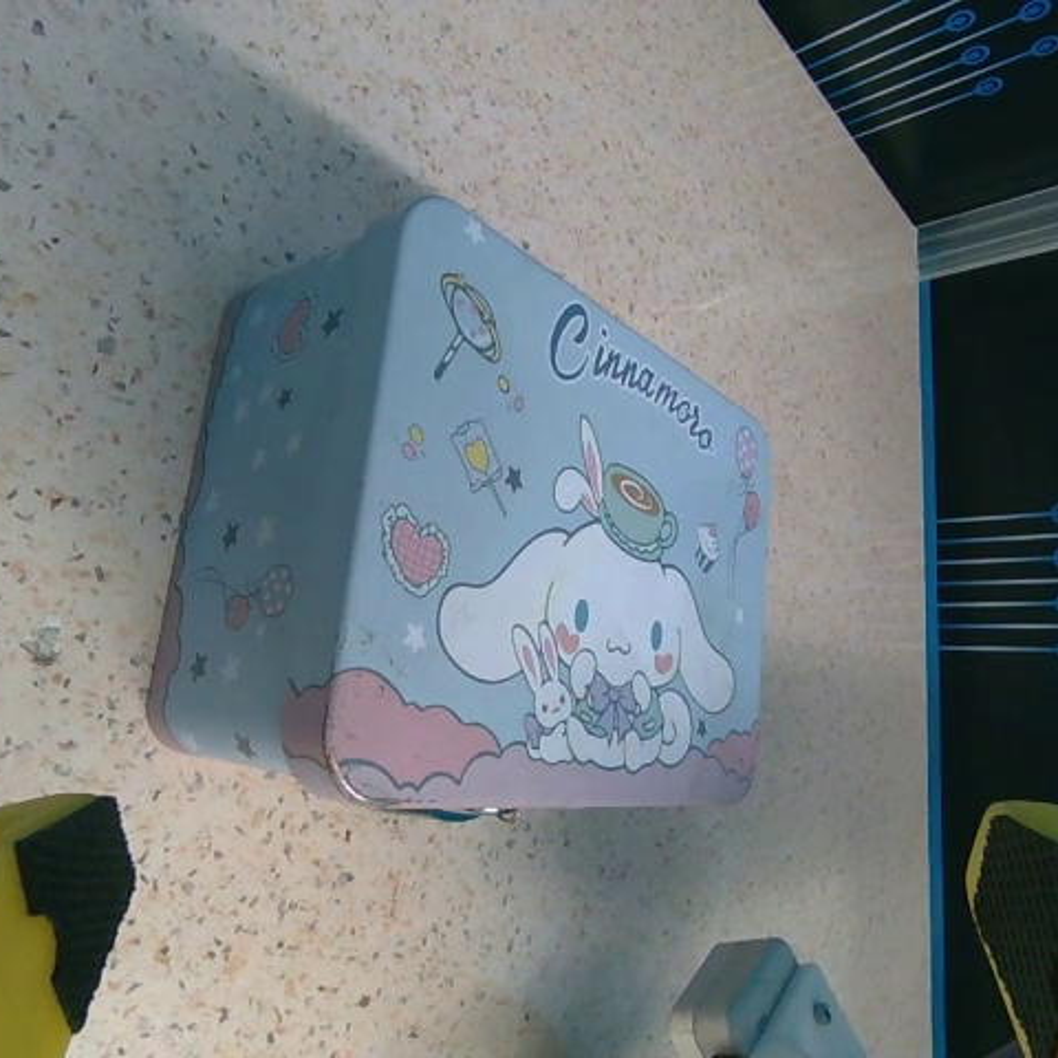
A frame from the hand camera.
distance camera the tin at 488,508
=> ~19.1 centimeters.
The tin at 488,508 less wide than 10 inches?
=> Yes.
